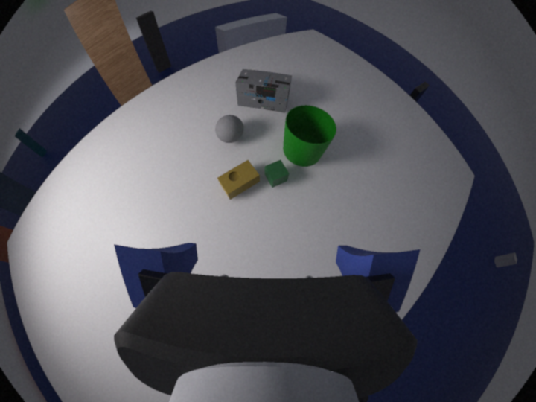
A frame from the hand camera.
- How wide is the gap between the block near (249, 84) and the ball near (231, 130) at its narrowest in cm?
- About 8 centimeters.
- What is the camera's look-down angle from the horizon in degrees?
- About 71°.
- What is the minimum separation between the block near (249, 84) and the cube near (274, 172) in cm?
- About 17 centimeters.
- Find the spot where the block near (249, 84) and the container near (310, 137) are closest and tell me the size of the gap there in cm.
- About 7 centimeters.
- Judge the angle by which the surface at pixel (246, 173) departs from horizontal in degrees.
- About 0°.
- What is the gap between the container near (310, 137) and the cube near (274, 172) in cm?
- About 3 centimeters.
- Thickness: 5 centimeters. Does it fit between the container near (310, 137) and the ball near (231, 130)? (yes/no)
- Yes.
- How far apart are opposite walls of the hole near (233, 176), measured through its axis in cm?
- About 2 centimeters.
